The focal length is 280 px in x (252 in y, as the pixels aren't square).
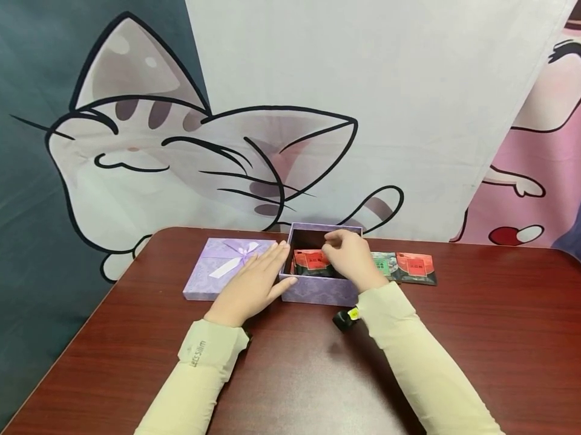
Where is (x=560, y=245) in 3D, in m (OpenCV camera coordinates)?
(0.636, 0.072, 0.595)

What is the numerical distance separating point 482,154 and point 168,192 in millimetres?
629

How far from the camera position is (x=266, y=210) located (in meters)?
0.650

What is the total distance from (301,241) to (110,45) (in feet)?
1.530

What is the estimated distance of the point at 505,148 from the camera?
45.9 centimetres

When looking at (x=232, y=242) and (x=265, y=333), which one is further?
(x=232, y=242)

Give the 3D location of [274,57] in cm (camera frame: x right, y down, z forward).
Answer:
(-2.2, -25.7, 41.5)

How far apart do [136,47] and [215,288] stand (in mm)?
444

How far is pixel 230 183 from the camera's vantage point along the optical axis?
60.6cm

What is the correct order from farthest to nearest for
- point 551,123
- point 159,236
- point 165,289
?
point 159,236 > point 165,289 > point 551,123

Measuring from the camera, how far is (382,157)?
50.7 centimetres

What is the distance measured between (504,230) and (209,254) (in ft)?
2.173

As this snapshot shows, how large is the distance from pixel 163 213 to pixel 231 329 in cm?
38.4

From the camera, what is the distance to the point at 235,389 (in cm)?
43.3

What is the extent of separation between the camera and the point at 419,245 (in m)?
0.648

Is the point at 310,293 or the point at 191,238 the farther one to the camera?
the point at 191,238

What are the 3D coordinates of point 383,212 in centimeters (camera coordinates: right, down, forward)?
(20.4, -1.2, 59.8)

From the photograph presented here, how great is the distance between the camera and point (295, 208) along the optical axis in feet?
2.069

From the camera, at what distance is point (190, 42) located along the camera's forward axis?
423mm

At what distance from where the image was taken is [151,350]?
48.9 cm

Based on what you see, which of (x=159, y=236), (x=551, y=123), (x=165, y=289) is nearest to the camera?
(x=551, y=123)

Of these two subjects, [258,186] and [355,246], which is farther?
[258,186]

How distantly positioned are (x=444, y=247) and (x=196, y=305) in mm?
563
